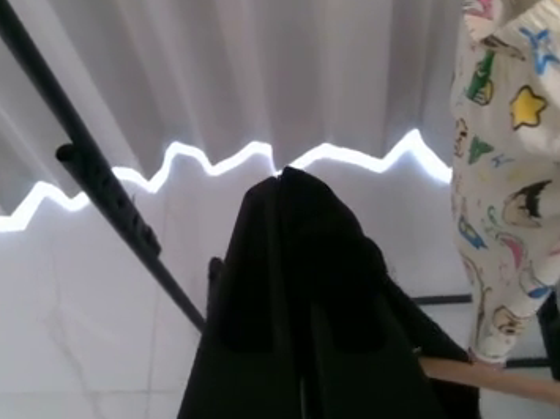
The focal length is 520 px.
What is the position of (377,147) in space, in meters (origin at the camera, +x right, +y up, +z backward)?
(0.240, 0.153, -1.290)

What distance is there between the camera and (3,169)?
128.5cm

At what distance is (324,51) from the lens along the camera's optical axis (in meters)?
1.106

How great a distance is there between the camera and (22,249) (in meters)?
1.214

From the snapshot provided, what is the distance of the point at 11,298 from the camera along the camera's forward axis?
3.806 ft

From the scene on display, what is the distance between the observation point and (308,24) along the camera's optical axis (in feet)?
3.424

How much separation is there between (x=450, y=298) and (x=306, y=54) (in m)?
0.610

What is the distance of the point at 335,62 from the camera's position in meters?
1.127

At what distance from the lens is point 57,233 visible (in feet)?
4.027

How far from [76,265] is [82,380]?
269mm

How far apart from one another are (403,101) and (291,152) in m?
0.299

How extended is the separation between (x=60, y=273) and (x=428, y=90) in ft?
3.139

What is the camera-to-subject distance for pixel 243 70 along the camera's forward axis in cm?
114.7

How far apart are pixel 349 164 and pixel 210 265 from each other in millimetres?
424

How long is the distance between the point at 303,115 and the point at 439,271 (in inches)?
18.92

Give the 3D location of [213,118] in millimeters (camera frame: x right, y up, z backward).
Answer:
(-161, 220, -1248)

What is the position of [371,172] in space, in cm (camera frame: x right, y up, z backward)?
(22.3, 9.0, -128.1)

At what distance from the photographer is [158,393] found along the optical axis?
105.8 cm
